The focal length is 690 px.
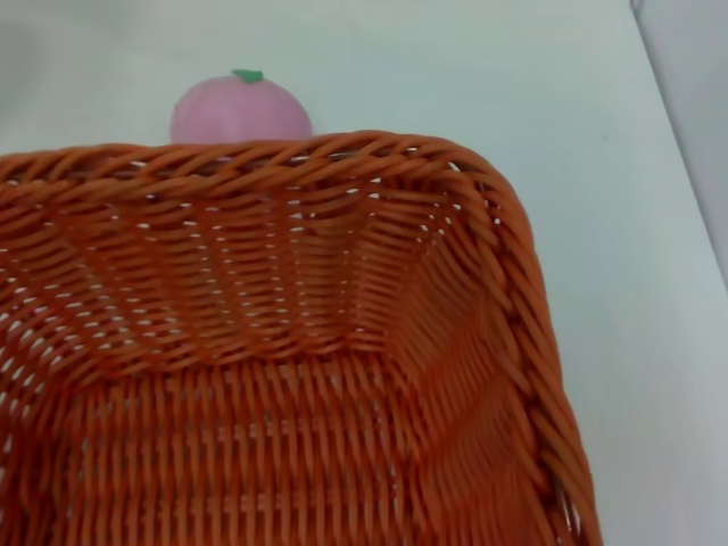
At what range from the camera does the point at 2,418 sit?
0.272 m

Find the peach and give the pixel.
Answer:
(240, 109)

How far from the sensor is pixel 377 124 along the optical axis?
0.397 meters

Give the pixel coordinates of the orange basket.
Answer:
(283, 341)

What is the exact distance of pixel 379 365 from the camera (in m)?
0.318
